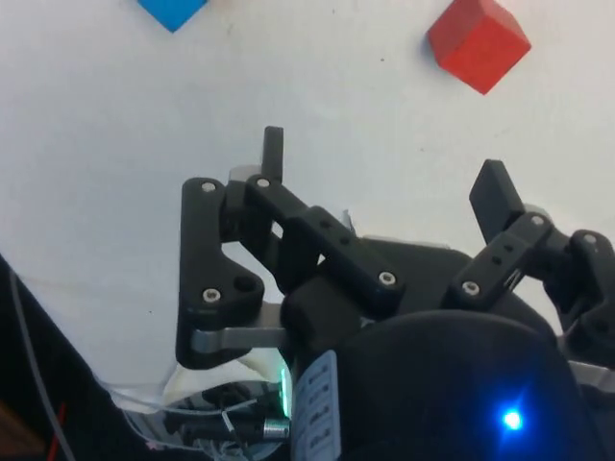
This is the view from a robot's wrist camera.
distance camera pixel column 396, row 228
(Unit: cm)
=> 62.7 centimeters.
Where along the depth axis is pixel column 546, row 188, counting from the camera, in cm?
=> 59.5 centimeters.
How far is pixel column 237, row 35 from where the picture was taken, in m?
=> 0.463 meters.
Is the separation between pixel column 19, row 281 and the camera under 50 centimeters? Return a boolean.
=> False
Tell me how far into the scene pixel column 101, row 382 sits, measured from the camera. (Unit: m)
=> 0.828 meters.
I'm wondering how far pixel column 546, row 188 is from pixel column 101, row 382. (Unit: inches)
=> 24.9 inches.
